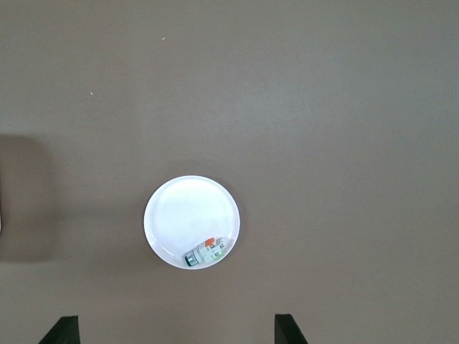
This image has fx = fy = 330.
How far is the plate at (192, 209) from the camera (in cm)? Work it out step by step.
True size ≈ 18.5 cm
Edges: (144, 222), (239, 222)
Size in the image = 239 − 144 = 95 px
Depth = focal length × true size / size in the image = 330 × 18.5 / 95 = 64.3 cm
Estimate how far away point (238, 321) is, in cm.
68.8
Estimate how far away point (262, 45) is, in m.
0.606
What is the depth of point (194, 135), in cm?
63.3
